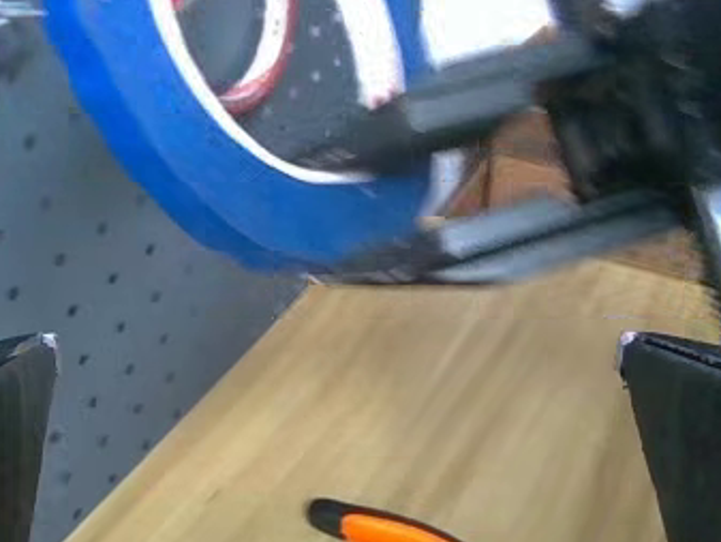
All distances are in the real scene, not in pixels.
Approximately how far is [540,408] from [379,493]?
0.098 metres

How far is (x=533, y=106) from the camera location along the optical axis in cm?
18.9

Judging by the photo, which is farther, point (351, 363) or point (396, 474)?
point (351, 363)

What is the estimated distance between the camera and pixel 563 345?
0.467m

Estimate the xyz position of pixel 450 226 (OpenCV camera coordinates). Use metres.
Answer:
(0.019, -0.010, 0.186)

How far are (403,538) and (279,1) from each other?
0.234 metres

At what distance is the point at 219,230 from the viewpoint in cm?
16.2

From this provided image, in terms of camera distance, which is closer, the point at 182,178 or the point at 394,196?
the point at 182,178

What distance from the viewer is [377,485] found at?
1.260 ft

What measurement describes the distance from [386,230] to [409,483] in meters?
0.228

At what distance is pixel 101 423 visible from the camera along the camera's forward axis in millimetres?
354

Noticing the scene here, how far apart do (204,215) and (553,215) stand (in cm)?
7.6

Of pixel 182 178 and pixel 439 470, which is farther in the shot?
pixel 439 470

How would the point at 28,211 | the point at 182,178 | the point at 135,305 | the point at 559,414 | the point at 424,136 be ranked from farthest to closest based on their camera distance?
the point at 559,414
the point at 135,305
the point at 28,211
the point at 424,136
the point at 182,178

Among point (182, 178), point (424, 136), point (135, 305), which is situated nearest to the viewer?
point (182, 178)

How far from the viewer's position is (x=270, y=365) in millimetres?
450

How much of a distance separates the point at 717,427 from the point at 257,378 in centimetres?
36.6

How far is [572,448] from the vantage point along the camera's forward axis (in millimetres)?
406

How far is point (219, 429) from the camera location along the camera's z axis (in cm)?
40.9

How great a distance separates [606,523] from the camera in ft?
1.213

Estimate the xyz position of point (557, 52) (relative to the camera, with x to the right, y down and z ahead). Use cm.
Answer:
(4.0, -4.5, 18.1)

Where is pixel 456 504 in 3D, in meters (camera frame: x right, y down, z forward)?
(0.042, 0.103, 0.376)

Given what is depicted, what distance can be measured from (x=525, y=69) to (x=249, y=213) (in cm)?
6.6
